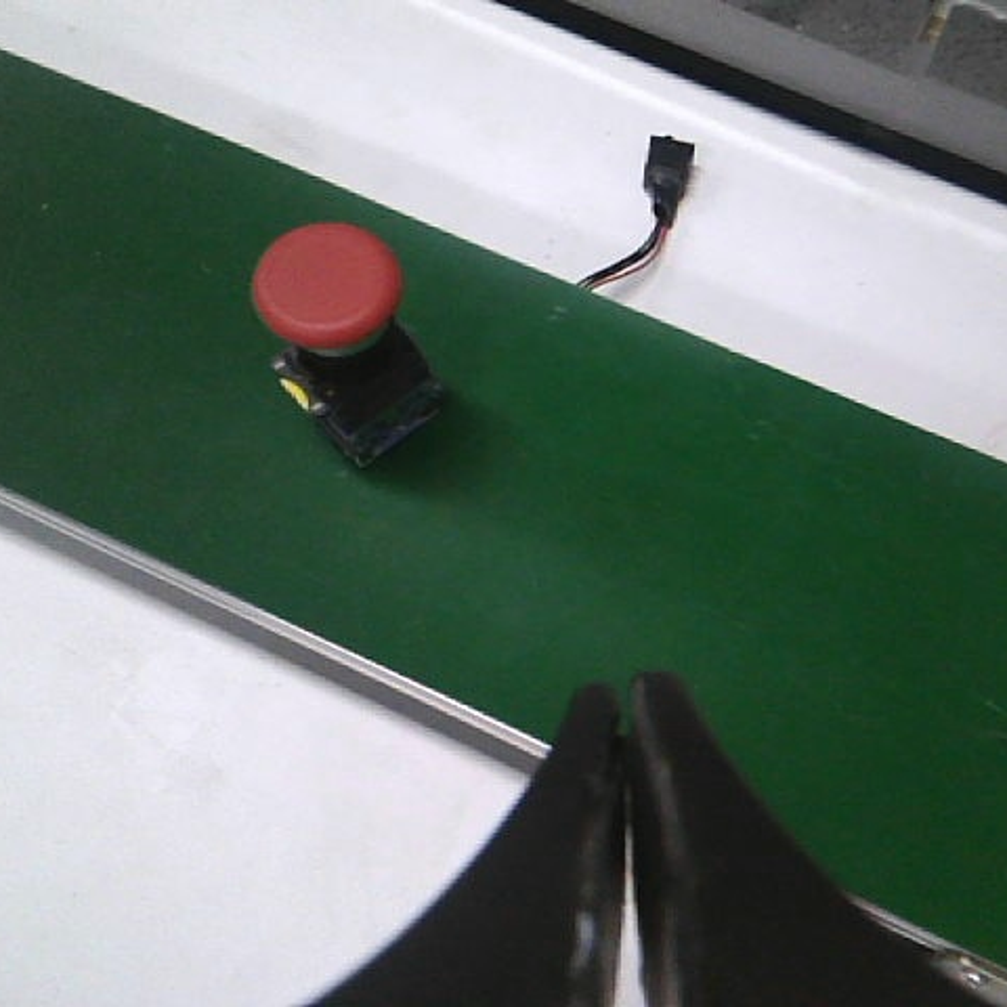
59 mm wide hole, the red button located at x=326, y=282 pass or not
yes
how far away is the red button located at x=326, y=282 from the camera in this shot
0.262 m
